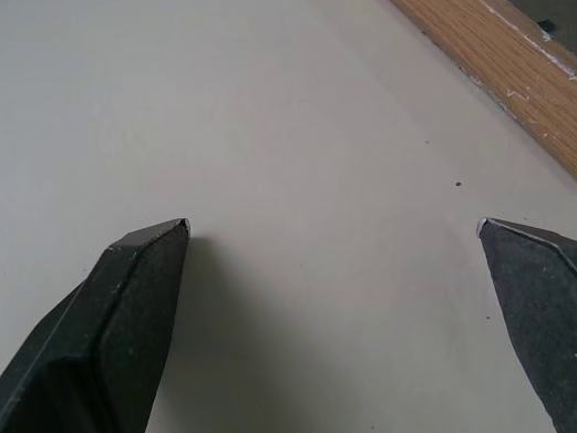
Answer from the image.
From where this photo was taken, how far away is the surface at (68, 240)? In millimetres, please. roughly 105 millimetres
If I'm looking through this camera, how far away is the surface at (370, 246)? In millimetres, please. roughly 108 millimetres
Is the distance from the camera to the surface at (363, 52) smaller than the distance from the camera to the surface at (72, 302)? nope
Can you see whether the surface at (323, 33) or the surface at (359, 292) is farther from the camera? the surface at (323, 33)
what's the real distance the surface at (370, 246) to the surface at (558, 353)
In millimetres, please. roughly 47 millimetres
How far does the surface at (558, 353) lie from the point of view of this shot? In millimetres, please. roughly 71 millimetres
